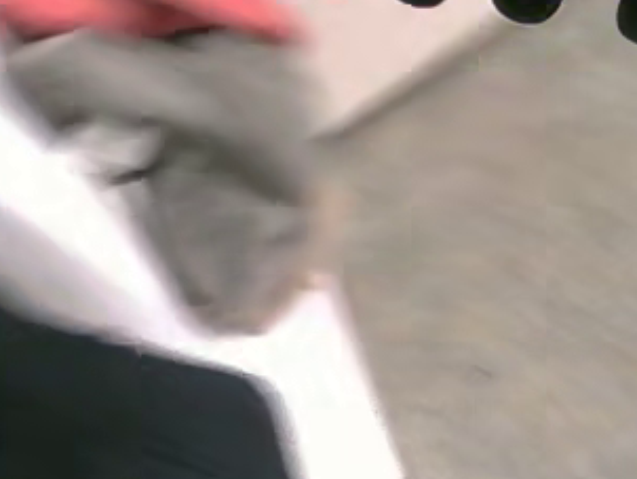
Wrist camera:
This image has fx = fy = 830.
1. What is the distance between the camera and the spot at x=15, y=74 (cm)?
45.4
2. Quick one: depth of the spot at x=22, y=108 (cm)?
45.4
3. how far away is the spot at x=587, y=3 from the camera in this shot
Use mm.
905
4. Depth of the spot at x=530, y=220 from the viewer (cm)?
80.5
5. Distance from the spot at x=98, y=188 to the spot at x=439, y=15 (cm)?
54.5
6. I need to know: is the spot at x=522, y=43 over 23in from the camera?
Yes
